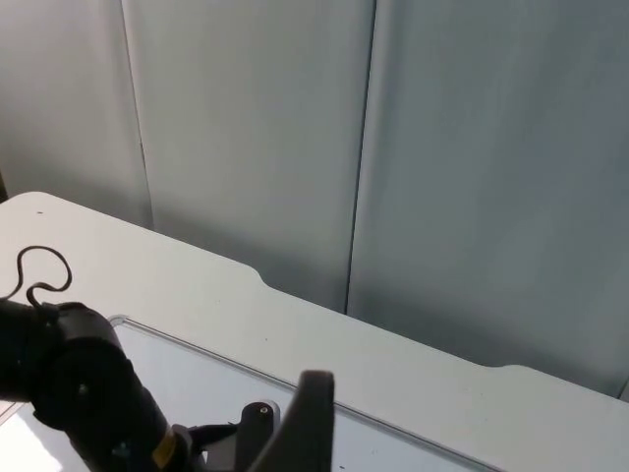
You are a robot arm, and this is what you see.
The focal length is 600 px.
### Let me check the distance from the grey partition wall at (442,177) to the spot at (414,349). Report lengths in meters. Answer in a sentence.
From the grey partition wall at (442,177) to the spot at (414,349) it is 0.244 meters.

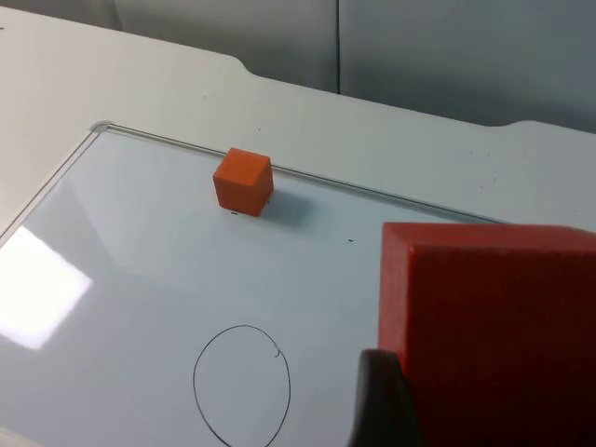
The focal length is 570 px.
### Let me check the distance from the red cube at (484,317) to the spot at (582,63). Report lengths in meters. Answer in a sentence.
From the red cube at (484,317) to the spot at (582,63) it is 0.687 meters.

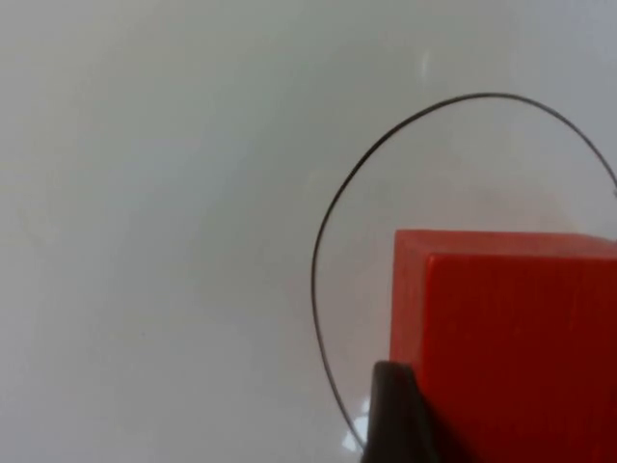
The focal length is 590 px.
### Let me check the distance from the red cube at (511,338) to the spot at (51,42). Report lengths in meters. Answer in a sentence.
From the red cube at (511,338) to the spot at (51,42) it is 0.130 meters.

